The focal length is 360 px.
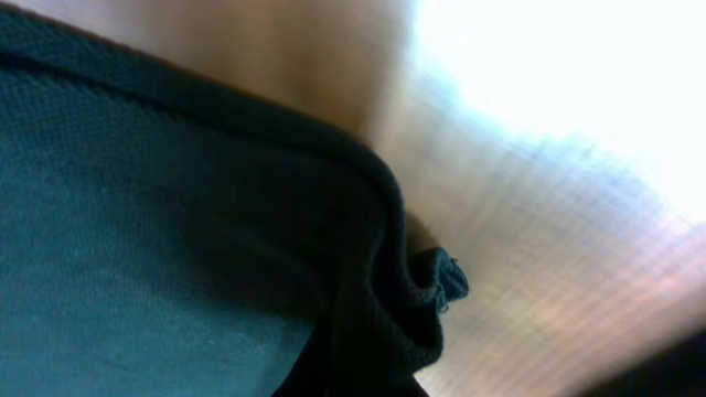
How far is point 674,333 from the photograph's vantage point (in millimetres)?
105

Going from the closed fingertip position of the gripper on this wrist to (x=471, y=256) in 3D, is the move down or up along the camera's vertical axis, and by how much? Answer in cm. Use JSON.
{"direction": "up", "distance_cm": 2.1}

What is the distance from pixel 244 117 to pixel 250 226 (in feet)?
0.09

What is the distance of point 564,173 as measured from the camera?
0.227ft

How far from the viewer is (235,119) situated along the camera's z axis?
6.3 cm

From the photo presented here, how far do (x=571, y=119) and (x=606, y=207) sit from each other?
28 mm

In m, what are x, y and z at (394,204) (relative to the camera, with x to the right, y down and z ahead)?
(0.009, 0.001, 0.071)

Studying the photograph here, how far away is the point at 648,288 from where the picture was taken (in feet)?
0.33

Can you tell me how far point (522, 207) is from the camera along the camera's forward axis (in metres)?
0.07

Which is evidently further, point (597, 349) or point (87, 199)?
point (597, 349)

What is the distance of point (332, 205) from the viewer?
0.07 metres

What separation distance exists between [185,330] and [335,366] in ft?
0.21

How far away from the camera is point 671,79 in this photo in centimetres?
5.7

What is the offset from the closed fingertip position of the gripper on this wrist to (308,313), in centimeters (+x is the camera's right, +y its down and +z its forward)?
(-1.1, -0.3, 0.4)

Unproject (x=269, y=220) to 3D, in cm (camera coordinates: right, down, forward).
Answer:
(-1.8, 0.5, 7.9)

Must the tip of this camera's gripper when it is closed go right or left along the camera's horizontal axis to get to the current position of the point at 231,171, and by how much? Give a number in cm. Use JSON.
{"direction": "left", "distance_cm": 2.3}

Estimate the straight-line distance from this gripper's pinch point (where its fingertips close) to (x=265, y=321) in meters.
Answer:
0.03

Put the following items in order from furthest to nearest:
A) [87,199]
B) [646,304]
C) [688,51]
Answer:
[646,304], [87,199], [688,51]

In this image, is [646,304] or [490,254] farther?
[646,304]

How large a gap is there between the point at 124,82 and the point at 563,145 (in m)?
0.08

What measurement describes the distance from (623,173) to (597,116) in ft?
0.06

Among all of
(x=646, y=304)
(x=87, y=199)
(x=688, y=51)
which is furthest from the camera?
(x=646, y=304)

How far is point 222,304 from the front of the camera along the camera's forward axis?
0.10m

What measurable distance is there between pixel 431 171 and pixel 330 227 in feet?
0.08

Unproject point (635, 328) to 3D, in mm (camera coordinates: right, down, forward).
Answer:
(90, 41, 112)

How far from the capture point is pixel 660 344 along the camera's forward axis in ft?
0.36
